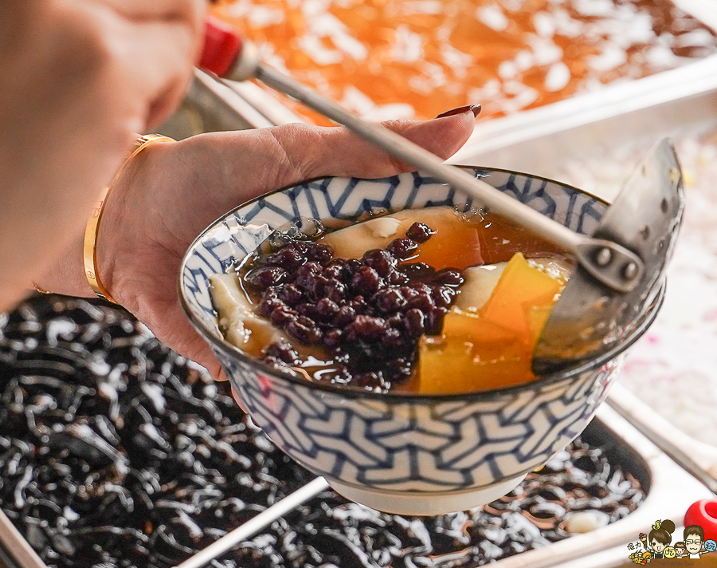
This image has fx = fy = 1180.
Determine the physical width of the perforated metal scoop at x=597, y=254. Approx. 0.073 metres.
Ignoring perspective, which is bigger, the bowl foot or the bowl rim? The bowl rim.
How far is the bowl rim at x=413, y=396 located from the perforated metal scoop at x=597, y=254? Approx. 0.066 metres.
